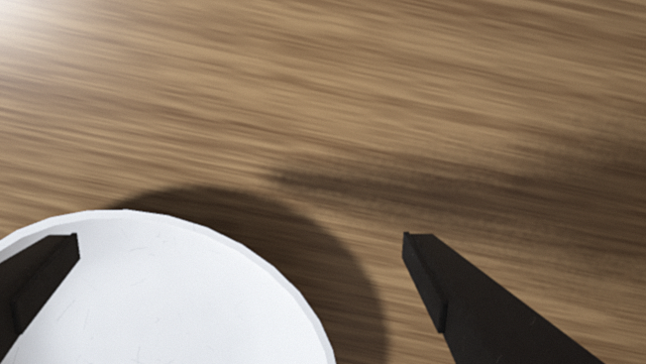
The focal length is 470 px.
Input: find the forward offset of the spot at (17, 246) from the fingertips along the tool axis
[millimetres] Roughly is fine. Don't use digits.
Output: Forty millimetres.
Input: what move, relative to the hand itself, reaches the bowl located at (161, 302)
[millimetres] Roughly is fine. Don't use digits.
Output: Thirty-nine millimetres left, then sixty millimetres down, then sixty-one millimetres forward.
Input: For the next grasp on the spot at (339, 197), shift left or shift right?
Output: Right.
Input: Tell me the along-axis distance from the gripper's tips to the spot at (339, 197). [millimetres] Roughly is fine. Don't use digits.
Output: Sixty-one millimetres.
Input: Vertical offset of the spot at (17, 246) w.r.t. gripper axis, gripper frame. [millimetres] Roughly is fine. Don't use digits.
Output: Twenty-three millimetres down.
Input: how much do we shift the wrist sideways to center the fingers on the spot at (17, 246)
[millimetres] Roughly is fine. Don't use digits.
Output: Eighty-two millimetres left.
